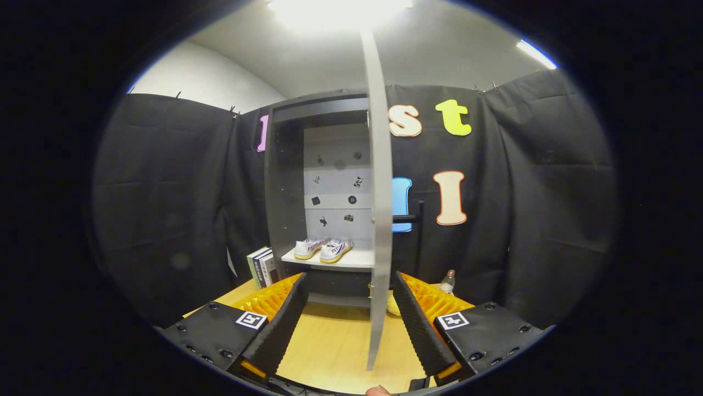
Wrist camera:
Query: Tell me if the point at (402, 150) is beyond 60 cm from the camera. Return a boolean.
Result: true
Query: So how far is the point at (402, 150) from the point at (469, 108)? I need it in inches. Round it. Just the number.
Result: 22
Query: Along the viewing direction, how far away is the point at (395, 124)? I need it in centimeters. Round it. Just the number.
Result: 88
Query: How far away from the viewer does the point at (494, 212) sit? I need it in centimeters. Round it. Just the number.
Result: 74
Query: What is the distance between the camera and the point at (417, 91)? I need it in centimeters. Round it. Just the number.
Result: 83
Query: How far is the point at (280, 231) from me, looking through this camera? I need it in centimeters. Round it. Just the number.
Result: 60
